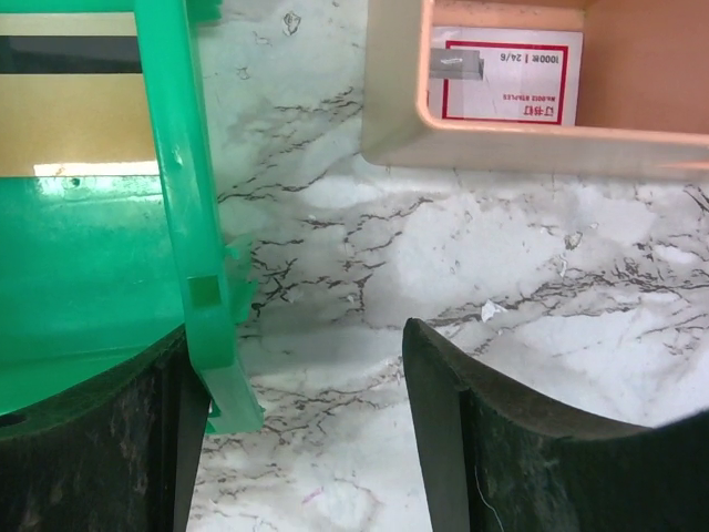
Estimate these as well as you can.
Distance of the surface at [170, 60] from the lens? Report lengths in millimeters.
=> 101 mm
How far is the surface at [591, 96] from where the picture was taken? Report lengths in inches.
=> 6.9 in
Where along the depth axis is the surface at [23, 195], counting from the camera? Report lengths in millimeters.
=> 171 mm
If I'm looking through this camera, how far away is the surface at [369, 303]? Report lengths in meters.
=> 0.191 m
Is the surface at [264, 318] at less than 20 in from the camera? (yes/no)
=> yes
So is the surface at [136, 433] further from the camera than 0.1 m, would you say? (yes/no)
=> no
